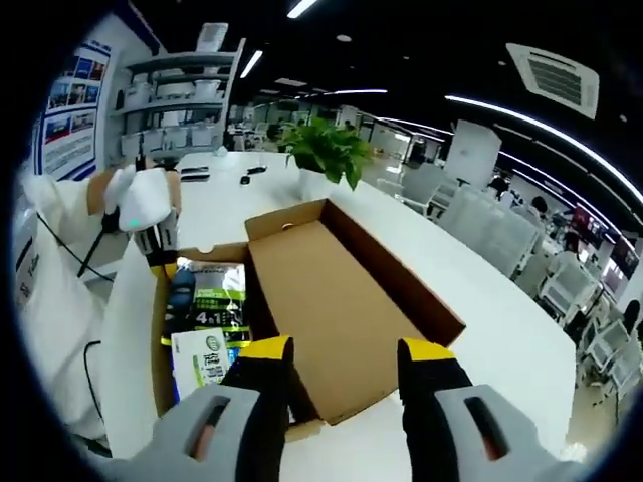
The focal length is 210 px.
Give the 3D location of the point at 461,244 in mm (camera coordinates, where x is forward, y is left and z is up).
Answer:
(816, -545, 5)

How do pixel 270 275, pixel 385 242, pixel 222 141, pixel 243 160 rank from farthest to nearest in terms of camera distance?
pixel 222 141
pixel 243 160
pixel 385 242
pixel 270 275

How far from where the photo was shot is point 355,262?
0.967 ft

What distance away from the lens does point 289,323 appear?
0.217m

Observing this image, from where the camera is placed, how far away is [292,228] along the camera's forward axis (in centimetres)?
35.7

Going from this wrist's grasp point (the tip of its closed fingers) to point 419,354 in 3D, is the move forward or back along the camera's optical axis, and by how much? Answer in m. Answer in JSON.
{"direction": "back", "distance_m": 0.043}

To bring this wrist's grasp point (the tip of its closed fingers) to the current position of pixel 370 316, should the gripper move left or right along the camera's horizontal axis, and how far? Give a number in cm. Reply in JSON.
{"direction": "right", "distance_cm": 2.5}

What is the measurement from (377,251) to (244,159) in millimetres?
1353

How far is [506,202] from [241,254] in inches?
204.23

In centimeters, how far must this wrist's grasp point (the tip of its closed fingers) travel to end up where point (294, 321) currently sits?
11.3

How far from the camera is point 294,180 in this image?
1.024 m

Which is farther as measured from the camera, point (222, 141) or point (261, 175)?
point (222, 141)

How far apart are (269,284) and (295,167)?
3.867 ft

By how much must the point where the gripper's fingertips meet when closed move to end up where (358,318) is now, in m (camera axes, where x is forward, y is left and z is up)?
(0.096, -0.012, -0.025)

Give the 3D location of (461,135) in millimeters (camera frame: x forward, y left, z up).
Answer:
(4084, -3103, 2769)

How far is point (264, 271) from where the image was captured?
27.7 cm

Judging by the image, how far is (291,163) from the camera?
1.370 m

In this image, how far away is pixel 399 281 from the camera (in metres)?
0.246

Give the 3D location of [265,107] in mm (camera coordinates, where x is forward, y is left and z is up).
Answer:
(4782, 2017, 3883)

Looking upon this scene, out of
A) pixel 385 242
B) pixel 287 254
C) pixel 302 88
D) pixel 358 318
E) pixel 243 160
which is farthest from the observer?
pixel 302 88

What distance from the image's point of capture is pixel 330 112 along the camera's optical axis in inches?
207.69

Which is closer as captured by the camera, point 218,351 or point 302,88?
point 218,351

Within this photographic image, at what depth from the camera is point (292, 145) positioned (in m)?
0.702

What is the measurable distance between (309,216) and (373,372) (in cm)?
27.0

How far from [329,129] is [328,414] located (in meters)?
0.743

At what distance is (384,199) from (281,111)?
5639 millimetres
